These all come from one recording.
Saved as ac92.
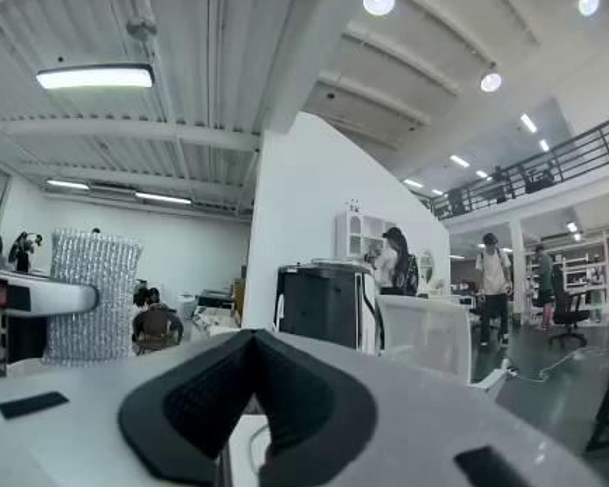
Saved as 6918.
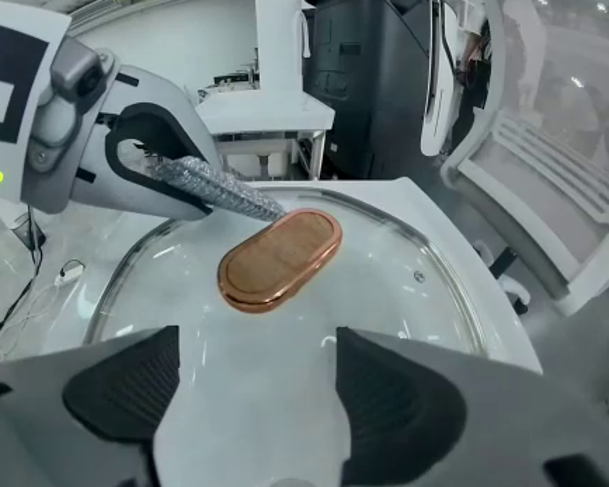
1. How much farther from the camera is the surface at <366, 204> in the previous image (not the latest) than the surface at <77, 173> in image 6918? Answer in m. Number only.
3.42
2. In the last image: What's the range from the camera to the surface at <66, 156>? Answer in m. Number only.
0.06
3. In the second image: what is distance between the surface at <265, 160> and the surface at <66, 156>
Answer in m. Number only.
0.85
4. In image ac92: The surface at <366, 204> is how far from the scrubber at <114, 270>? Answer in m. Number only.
3.62
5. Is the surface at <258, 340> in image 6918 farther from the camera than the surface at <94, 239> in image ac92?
Yes.
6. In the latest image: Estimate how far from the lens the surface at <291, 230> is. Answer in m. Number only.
0.11
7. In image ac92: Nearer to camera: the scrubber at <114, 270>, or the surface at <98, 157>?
scrubber at <114, 270>
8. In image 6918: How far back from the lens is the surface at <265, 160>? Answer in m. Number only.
0.86
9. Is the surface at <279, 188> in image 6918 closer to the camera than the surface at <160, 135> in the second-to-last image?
Yes.
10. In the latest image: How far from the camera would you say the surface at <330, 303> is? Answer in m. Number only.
0.26
